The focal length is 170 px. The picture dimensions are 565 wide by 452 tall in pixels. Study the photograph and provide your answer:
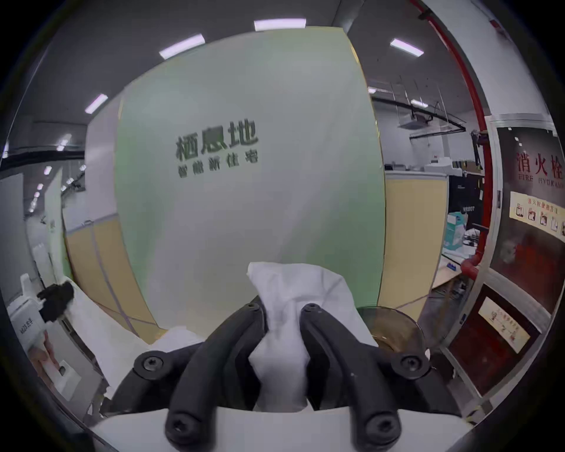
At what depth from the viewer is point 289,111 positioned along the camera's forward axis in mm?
460

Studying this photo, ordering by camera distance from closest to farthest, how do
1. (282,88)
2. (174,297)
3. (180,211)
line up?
(282,88) < (180,211) < (174,297)

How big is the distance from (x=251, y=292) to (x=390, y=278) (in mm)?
586

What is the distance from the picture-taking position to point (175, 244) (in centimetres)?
55.8

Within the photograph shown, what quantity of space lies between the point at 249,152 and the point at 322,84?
1.174 ft

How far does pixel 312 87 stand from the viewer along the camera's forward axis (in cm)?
43.5

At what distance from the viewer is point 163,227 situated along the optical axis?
545 mm

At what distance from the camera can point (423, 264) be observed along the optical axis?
0.608 meters

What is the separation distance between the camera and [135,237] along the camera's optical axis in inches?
21.87

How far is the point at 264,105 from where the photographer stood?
0.458m

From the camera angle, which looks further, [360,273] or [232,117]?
[360,273]

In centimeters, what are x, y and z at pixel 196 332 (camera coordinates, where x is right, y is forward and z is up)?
(-43.5, 65.8, -53.7)

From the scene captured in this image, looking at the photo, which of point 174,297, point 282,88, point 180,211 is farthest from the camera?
point 174,297

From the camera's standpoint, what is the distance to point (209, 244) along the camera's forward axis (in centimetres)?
55.6

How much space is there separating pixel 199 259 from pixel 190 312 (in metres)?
0.300

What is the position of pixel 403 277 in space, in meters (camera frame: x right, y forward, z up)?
(0.557, 0.618, -0.235)

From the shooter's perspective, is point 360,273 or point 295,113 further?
point 360,273

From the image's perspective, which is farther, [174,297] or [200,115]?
[174,297]

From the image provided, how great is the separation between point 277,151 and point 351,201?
284mm

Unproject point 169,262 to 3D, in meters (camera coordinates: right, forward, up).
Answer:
(-0.462, 0.575, -0.149)

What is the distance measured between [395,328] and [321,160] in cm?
69.6

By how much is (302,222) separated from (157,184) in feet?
1.851

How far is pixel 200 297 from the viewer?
1.986ft
